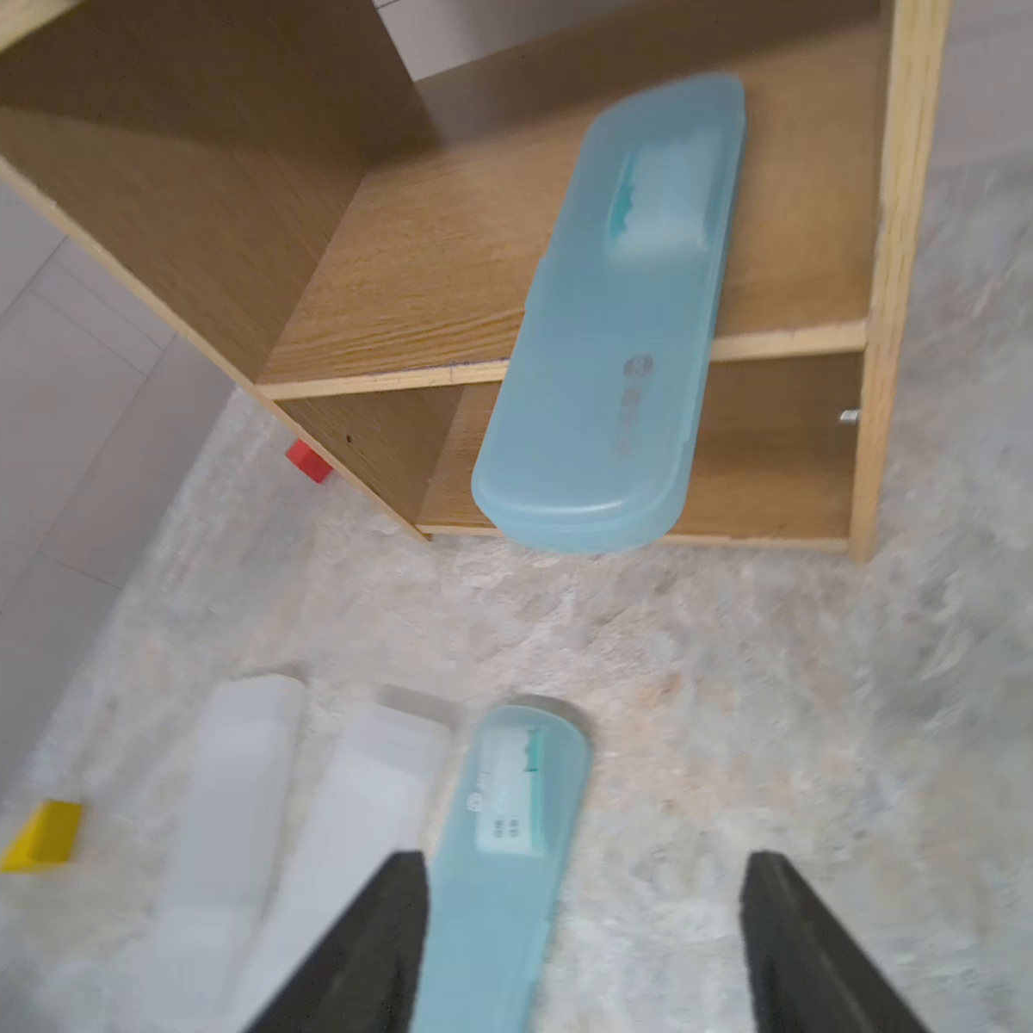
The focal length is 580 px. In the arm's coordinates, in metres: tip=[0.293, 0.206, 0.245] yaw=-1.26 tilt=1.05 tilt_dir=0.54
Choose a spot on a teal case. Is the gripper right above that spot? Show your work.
Teal case: at (587, 446)
Going straight down, the gripper lands at: (767, 903)
Gap right in the image ≈ -0.017 m
Gap up in the image ≈ 0.120 m
Image right, in the arm's axes = (cos(yaw), sin(yaw)) = (cos(-1.26), sin(-1.26)) = (0.306, -0.952)
Image up, in the arm's axes = (-sin(yaw), cos(yaw)) = (0.952, 0.306)
Move = gap right · image right + gap up · image up = -0.017 · (0.306, -0.952) + 0.120 · (0.952, 0.306) = (0.109, 0.053) m
Target = tip + move = (0.293, 0.206) + (0.109, 0.053) = (0.402, 0.259) m
Distance to move = √(0.109² + 0.053²) = 0.121 m
Lined up (within 0.02 m)? 0.121 ≥ 0.02, so no
